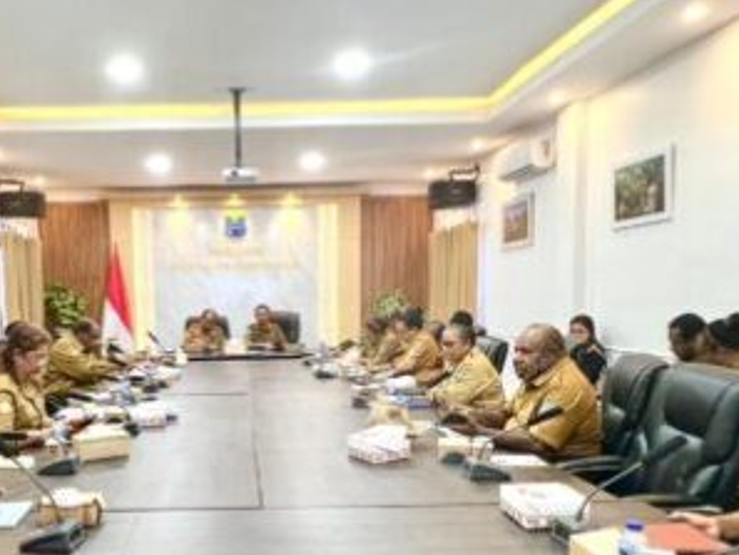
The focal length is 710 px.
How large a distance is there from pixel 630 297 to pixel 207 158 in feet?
14.9

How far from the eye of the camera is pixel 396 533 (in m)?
1.80

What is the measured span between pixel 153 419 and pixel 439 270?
725 cm

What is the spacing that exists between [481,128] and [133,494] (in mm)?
5907

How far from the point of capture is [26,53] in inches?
192

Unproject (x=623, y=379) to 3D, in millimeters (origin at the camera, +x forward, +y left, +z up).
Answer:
(3308, -1063, -470)

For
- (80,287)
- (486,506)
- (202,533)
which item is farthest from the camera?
(80,287)

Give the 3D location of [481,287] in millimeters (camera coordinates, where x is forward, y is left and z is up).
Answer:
(9129, -1273, -185)

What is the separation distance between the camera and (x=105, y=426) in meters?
2.84

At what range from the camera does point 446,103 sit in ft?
23.6

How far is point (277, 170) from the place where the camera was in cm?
896

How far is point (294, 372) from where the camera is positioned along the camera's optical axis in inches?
232

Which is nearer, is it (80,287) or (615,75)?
(615,75)

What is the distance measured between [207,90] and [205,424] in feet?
11.9

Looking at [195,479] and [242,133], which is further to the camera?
[242,133]

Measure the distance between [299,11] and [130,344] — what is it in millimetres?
5572

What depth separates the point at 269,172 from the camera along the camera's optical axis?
9.09 m

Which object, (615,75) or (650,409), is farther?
(615,75)

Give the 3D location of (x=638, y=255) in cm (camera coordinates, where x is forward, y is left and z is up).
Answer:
(588, -194, 11)

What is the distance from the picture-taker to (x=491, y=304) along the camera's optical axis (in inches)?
349

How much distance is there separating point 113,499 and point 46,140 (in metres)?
5.61

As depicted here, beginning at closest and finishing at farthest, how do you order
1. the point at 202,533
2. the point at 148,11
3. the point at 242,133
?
1. the point at 202,533
2. the point at 148,11
3. the point at 242,133

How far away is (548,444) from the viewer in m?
3.16
